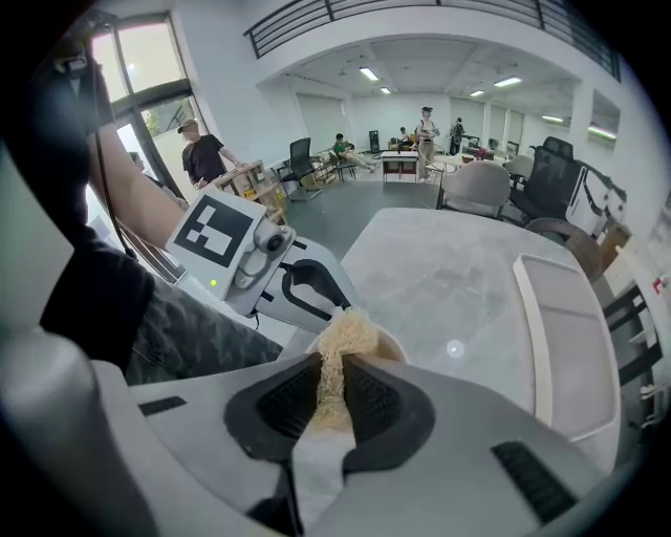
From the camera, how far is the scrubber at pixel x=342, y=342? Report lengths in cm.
11.4 cm
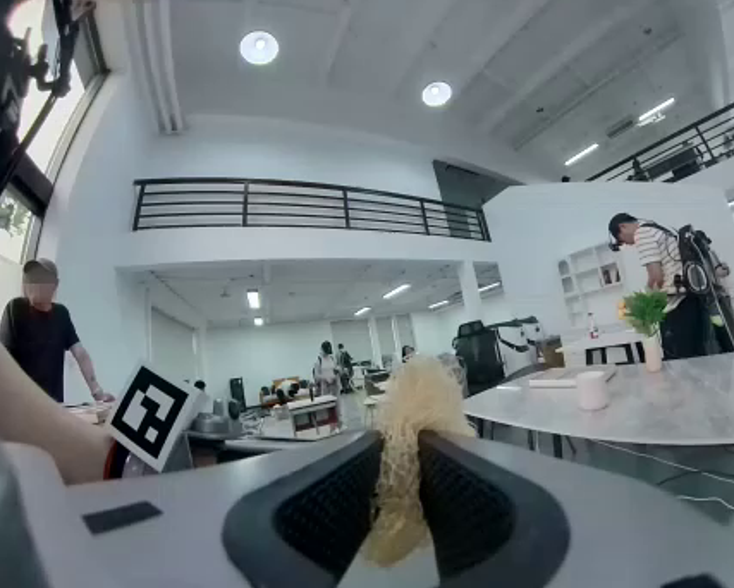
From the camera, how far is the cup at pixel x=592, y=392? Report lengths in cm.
46.7 cm
